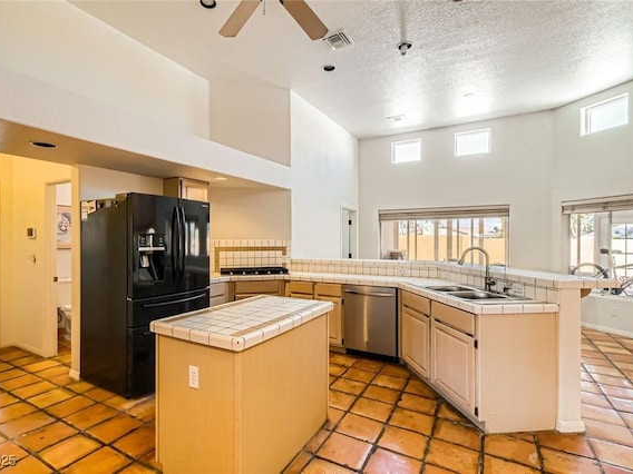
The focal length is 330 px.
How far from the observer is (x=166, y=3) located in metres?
2.90

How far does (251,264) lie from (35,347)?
2733 mm

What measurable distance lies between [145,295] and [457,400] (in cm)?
272

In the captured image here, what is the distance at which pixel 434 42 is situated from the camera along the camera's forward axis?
3.58 metres

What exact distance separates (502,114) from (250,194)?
15.1ft

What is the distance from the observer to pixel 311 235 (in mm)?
5367

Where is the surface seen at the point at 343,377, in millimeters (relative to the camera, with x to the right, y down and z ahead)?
(269, 1412, 3317)

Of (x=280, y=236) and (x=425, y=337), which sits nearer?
(x=425, y=337)

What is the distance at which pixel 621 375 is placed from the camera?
3373 millimetres

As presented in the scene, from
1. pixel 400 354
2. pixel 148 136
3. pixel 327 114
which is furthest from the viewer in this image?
pixel 327 114

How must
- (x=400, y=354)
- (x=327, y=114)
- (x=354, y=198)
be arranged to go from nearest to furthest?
(x=400, y=354) < (x=327, y=114) < (x=354, y=198)

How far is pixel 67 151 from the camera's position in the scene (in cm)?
264

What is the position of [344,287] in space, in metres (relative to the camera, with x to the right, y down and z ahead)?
(0.33, 0.60, 3.90)

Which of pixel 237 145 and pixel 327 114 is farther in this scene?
pixel 327 114

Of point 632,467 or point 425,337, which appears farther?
point 425,337

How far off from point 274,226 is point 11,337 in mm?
3615

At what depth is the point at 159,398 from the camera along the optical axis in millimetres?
1867

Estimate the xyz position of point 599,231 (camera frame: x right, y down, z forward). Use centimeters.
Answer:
(434, -8, 518)

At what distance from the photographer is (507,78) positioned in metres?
4.47

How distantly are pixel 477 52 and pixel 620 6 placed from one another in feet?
3.89

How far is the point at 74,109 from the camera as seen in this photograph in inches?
90.2

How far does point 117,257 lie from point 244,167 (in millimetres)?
1705

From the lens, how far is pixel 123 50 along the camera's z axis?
337 centimetres
